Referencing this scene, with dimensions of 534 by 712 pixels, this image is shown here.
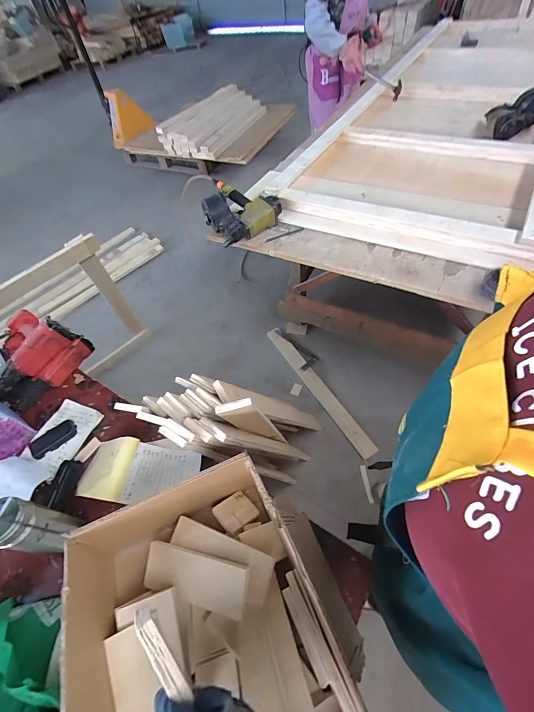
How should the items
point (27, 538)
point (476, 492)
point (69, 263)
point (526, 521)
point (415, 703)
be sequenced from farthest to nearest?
1. point (69, 263)
2. point (415, 703)
3. point (27, 538)
4. point (476, 492)
5. point (526, 521)

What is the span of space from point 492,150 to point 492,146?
3.7cm

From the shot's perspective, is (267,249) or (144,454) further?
(267,249)

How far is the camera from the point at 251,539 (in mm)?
555

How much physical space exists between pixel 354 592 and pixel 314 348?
4.026ft

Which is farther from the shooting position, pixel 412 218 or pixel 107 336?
pixel 107 336

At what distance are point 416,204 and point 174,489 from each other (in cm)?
123.7

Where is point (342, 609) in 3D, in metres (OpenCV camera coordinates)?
(0.124, 0.418, 0.522)

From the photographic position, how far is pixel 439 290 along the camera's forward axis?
93.2 cm

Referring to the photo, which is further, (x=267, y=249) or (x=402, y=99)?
(x=402, y=99)

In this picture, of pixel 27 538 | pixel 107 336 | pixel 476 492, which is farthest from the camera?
pixel 107 336

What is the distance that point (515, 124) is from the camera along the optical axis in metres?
1.33

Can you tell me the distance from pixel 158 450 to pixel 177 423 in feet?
0.48

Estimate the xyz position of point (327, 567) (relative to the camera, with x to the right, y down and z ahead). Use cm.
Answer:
(10.8, 37.6, 56.4)

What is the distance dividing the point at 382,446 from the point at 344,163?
1211 mm

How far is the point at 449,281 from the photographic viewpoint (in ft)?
3.12

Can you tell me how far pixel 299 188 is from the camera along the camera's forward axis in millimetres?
1287

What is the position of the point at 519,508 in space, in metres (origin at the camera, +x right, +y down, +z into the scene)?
(0.138, 0.083, 0.173)

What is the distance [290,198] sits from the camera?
1.24 metres

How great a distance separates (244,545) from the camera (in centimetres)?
53.6

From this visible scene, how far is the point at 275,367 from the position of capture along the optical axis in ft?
5.47

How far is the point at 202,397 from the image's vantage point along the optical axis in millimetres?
700

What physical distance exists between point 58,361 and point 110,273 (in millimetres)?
1605
